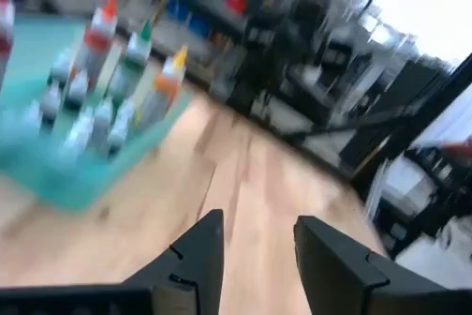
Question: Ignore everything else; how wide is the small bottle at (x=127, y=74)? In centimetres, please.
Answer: 3.0 cm

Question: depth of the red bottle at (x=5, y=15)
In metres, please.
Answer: 0.254 m

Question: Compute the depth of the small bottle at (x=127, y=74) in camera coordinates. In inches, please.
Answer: 15.3 in

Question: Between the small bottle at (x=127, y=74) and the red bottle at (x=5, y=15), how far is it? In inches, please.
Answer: 5.7 in

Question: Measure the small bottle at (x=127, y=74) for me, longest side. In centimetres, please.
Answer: 10.6 cm

